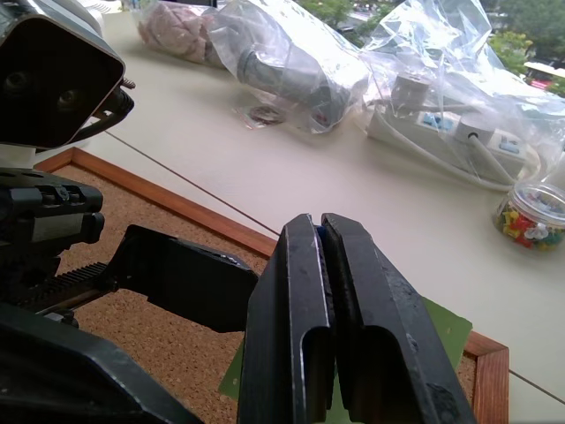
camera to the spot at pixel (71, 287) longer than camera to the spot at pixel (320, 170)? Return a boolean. false
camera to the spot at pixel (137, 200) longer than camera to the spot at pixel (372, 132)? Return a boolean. false
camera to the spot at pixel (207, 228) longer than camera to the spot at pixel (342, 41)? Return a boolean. false
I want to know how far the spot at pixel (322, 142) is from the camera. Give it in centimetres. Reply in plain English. 42.9 centimeters from the camera.
